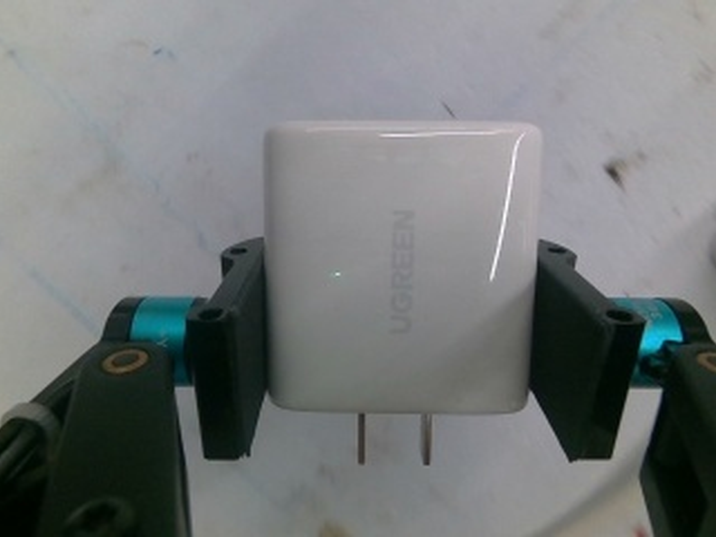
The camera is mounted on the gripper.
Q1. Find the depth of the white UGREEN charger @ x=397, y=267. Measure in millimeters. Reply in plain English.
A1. Somewhere near 89 mm.

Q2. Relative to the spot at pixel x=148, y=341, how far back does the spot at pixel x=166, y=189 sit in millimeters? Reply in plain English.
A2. Approximately 79 mm.

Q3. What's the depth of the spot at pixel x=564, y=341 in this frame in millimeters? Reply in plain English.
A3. Around 82 mm.

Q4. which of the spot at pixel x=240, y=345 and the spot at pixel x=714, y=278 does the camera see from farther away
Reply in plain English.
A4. That would be the spot at pixel x=714, y=278.

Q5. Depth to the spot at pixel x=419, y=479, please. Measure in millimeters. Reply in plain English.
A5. Approximately 174 mm.

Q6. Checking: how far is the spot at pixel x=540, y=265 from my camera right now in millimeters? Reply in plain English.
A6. It's about 92 mm away.

